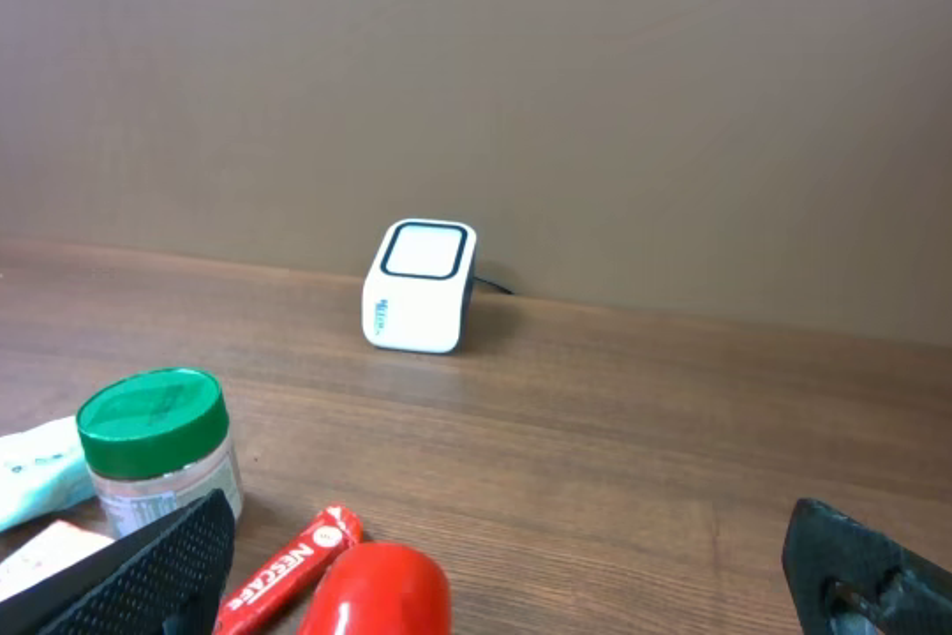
(1) Swinging the camera right or left would put the wipes pack closer to the centre of view. Which is it? Return JSON.
Solution: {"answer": "left"}
(2) Which edge of the photo, left or right, is the wipes pack farther from? Return JSON.
Solution: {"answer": "right"}
